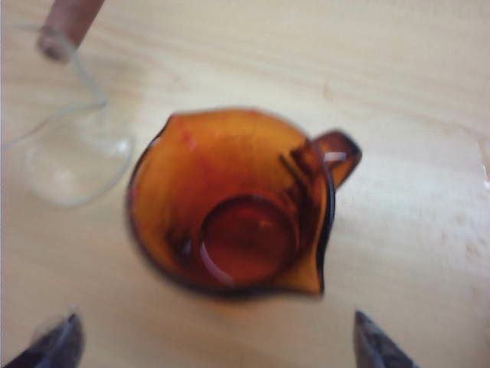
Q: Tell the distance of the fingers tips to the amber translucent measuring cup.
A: 62mm
